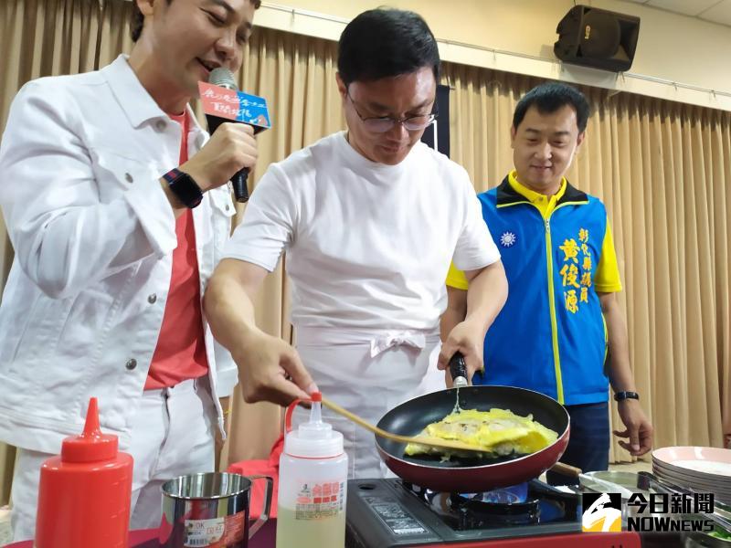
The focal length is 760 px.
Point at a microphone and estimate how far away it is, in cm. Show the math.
Position in the image: (233, 110)
Opposite edges: (220, 67), (248, 198)
Size in pixels = √((248 - 220)² + (198 - 67)²) = 134 px
True size ≈ 22.1 cm
Depth = focal length × true size / size in pixels = 760 × 22.1 / 134 = 125.3 cm
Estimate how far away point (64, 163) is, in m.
1.11
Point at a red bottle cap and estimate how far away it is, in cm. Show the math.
Position in the image: (90, 441)
Opposite edges: (79, 461), (98, 404)
Size in pixels = √((98 - 79)² + (461 - 404)²) = 60 px
True size ≈ 6.4 cm
Depth = focal length × true size / size in pixels = 760 × 6.4 / 60 = 81.1 cm
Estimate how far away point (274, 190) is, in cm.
128.5
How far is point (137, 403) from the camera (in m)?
1.18
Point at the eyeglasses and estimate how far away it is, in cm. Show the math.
Position in the image: (392, 121)
Opposite edges: (358, 117), (433, 121)
Size in pixels = √((433 - 358)² + (121 - 117)²) = 75 px
True size ≈ 12.4 cm
Depth = focal length × true size / size in pixels = 760 × 12.4 / 75 = 125.7 cm
